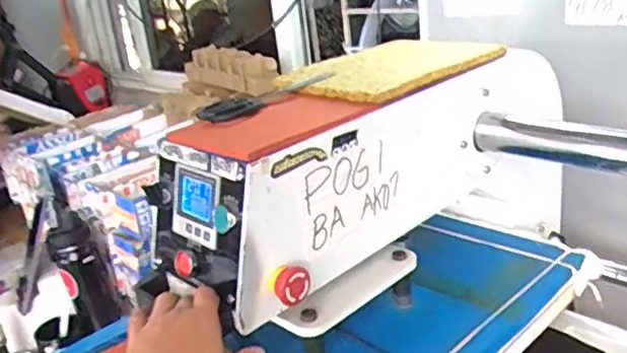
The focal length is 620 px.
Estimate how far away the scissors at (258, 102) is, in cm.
70.7
